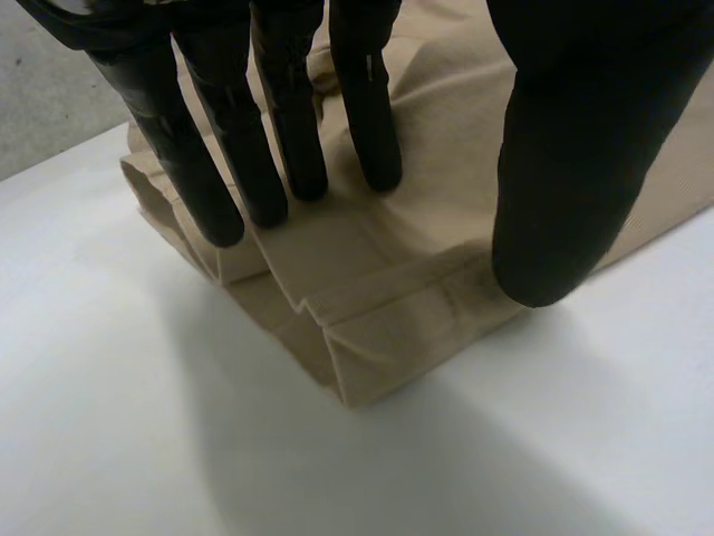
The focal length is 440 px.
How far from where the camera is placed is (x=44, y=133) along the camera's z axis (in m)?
0.52

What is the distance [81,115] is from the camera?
1.746ft

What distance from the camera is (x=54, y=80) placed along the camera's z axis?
50.5 cm

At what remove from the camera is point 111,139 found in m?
0.50

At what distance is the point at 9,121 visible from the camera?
497mm

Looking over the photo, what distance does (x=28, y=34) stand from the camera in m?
0.48

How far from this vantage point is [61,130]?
52.7 centimetres
